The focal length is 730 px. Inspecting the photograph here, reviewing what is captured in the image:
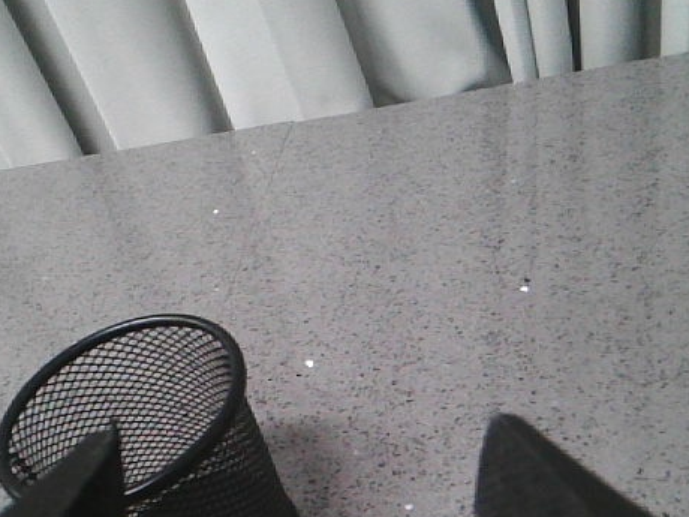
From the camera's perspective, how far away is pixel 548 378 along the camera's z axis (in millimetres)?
348

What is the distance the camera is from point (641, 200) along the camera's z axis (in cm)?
44.5

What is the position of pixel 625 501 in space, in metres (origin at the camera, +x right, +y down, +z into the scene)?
(0.033, 0.028, 0.087)

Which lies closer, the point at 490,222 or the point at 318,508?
the point at 318,508

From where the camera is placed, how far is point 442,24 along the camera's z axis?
642 millimetres

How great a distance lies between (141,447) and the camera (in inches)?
12.14

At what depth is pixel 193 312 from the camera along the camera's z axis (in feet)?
1.485

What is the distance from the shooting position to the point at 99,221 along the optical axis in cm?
58.3

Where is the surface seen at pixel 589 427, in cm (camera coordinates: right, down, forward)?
(10.5, 7.3, 32.1)

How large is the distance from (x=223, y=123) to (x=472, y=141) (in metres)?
0.259

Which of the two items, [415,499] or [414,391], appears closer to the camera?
[415,499]

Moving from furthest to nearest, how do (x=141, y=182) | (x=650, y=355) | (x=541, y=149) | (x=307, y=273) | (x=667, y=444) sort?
(x=141, y=182)
(x=541, y=149)
(x=307, y=273)
(x=650, y=355)
(x=667, y=444)

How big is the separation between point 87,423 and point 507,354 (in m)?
0.200

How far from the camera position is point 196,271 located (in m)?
0.491

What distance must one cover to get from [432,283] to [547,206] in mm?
95

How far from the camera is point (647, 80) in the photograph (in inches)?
22.06

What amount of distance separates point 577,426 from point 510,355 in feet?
0.172

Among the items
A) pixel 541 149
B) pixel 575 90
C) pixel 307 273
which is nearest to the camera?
pixel 307 273

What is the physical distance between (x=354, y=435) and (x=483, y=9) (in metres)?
0.425

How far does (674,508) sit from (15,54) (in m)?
0.622

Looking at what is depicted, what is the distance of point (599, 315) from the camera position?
375 mm

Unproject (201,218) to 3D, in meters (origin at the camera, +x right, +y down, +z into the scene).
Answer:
(-0.109, -0.031, 0.552)

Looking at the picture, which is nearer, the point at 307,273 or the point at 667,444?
the point at 667,444
